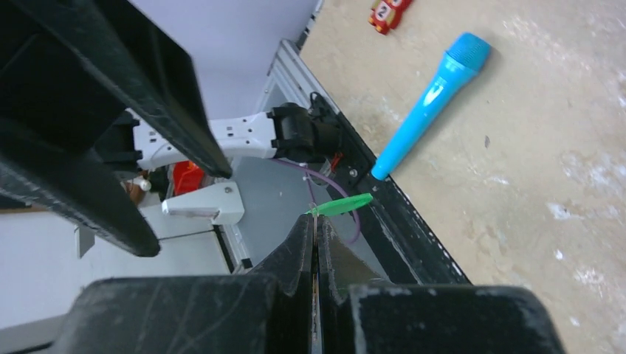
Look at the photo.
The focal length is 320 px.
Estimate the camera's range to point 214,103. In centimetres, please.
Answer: 81.0 cm
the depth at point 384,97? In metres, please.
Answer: 0.527 m
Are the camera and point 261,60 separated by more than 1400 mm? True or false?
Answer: False
